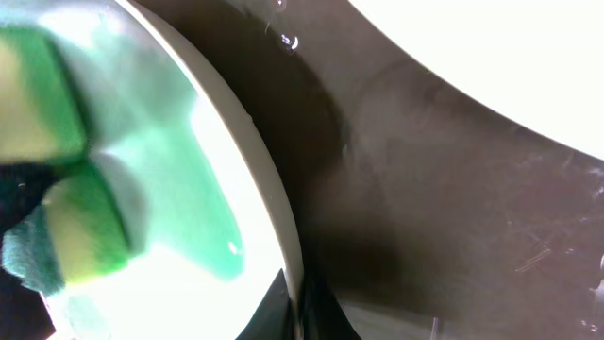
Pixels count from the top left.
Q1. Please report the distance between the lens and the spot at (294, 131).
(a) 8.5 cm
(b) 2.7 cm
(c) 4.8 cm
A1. (a) 8.5 cm

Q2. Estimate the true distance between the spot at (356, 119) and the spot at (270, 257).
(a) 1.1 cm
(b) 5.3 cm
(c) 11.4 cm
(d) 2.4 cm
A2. (b) 5.3 cm

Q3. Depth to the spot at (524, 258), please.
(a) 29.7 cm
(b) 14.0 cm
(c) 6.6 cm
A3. (c) 6.6 cm

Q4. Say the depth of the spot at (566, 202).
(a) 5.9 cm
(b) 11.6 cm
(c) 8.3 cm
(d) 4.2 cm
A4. (a) 5.9 cm

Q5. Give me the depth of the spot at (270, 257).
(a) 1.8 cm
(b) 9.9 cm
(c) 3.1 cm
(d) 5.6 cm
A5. (b) 9.9 cm

